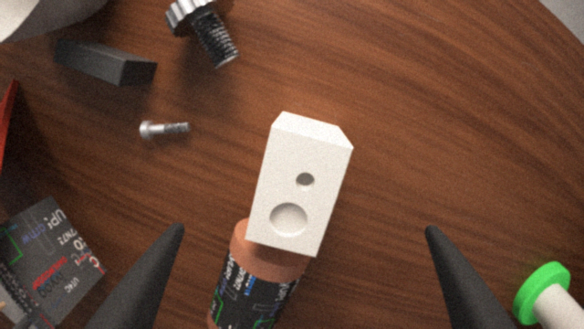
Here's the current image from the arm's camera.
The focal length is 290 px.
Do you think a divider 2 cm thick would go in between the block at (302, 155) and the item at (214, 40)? Yes
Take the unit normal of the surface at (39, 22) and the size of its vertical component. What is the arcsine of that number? 11°
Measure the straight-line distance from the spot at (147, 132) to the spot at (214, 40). 9 cm
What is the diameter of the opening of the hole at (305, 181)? 1 cm
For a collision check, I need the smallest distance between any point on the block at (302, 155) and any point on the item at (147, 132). 7 cm
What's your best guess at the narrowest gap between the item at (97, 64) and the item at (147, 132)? 3 cm
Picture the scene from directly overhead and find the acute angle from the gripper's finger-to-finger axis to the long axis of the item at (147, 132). 1°
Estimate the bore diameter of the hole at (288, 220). 2 cm
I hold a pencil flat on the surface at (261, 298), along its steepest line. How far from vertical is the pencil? 81°
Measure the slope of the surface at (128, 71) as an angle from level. 90°
